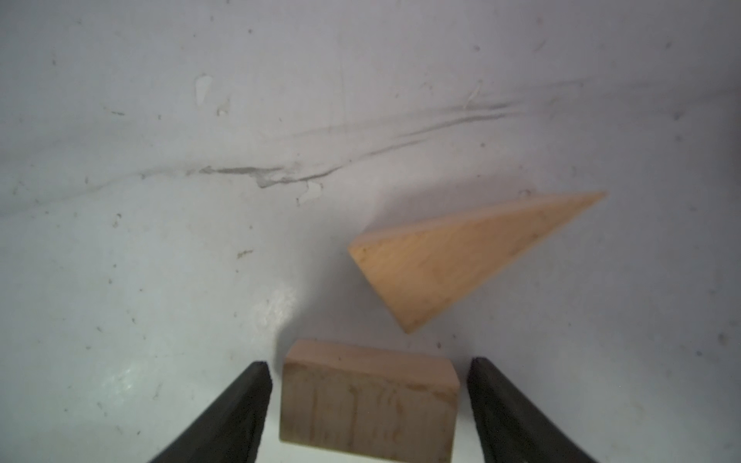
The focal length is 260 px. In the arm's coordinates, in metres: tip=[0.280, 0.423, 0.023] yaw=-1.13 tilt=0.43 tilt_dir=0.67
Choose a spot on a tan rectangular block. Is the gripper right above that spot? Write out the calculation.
Tan rectangular block: pixel (371, 402)
Where the gripper would land: (367, 375)
Error right in the picture ≈ 0.002 m
Error up in the picture ≈ -0.004 m
Picture right, in the arm's axes = (cos(yaw), sin(yaw)) = (cos(-1.13), sin(-1.13)) = (0.427, -0.904)
Picture up, in the arm's axes = (-sin(yaw), cos(yaw)) = (0.904, 0.427)
Move = error right × picture right + error up × picture up = 0.002 × (0.427, -0.904) + (-0.004) × (0.904, 0.427) = (-0.003, -0.004) m
Goal = tip + move = (0.280, 0.423) + (-0.003, -0.004) = (0.277, 0.419) m
Length of the move = √((-0.003)² + (-0.004)²) = 0.005 m
Lined up (within 0.02 m)? 0.005 < 0.02, so yes
